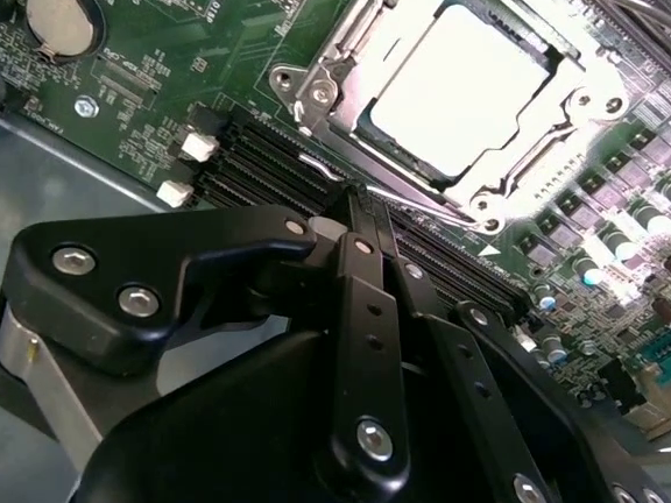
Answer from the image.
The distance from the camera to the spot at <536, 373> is 105 mm.
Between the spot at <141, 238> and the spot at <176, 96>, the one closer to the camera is the spot at <141, 238>.
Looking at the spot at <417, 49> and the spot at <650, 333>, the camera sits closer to the spot at <417, 49>.
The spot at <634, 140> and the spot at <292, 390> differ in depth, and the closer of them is the spot at <292, 390>.
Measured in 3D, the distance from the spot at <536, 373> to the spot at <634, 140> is 105 mm.
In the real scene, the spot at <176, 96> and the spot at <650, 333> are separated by 224 mm, point to point.
